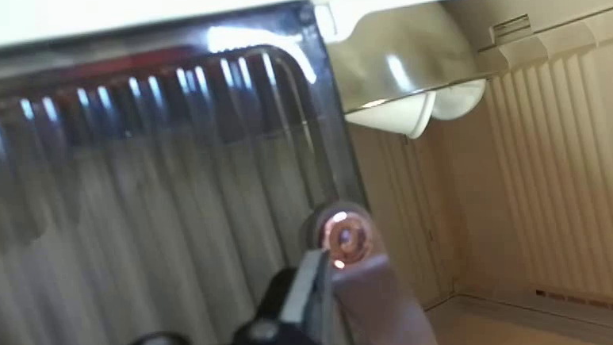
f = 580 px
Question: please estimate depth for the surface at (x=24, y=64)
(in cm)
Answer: Roughly 13.9 cm.

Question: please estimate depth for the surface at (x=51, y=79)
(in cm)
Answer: Roughly 14.1 cm.

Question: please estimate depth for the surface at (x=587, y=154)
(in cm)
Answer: Roughly 36.7 cm.

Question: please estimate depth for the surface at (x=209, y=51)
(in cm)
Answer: Roughly 15.5 cm.

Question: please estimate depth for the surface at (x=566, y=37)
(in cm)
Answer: Roughly 35.3 cm.

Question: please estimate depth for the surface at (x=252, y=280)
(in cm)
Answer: Roughly 15.6 cm.

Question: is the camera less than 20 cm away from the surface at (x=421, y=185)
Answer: no

